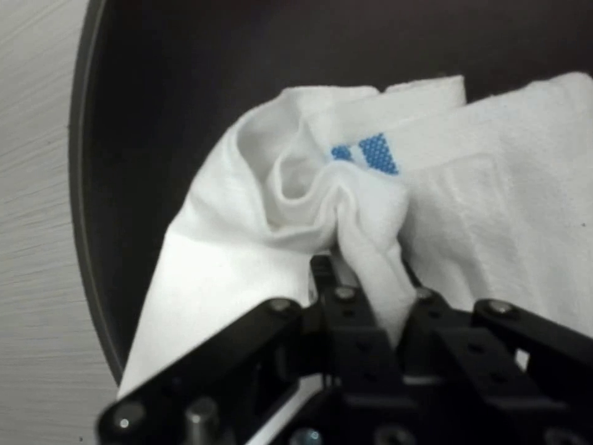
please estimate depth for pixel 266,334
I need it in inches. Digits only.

4.2

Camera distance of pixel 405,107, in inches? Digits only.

6.3

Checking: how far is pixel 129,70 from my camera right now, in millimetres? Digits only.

163

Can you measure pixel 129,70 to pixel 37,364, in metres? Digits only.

0.265

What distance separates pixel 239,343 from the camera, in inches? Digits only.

4.1

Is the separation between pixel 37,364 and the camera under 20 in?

Yes

